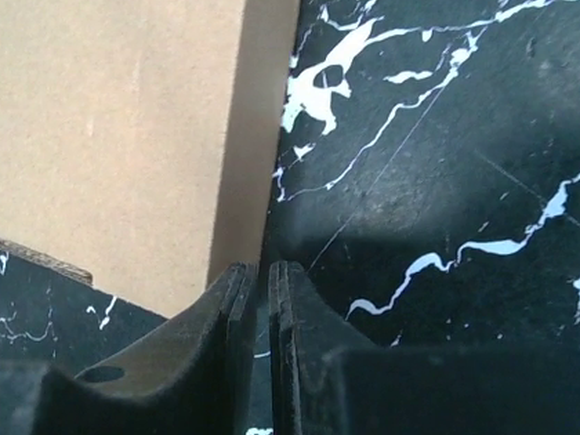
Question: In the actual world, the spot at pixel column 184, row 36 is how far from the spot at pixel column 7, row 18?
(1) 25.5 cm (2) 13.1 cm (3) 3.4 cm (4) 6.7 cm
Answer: 4

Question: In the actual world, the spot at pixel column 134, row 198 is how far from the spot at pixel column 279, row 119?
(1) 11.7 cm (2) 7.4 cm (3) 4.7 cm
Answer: 3

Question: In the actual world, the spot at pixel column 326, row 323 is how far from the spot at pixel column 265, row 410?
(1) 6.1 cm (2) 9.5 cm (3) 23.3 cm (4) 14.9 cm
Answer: 2

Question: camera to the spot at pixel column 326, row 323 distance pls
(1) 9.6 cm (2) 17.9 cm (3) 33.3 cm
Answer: 1

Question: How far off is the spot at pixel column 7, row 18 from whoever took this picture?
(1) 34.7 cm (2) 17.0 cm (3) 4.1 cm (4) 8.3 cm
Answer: 2

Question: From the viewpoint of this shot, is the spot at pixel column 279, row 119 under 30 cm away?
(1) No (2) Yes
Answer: 2

